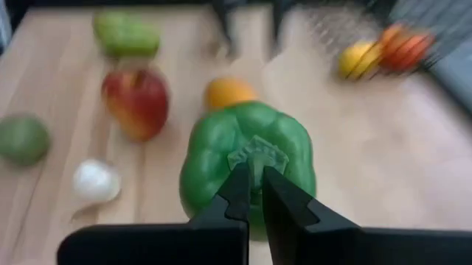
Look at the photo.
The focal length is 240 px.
Query: Looking from the camera, where would a wedge on the yellow fruit at pixel (x=228, y=91) stop it from drifting sideways into the green pepper at pixel (x=127, y=37), right or left?
Result: left
Query: From the camera's viewpoint, on which side of the green pepper at pixel (x=127, y=37) is the yellow fruit at pixel (x=228, y=91) located: right or left?
Result: right
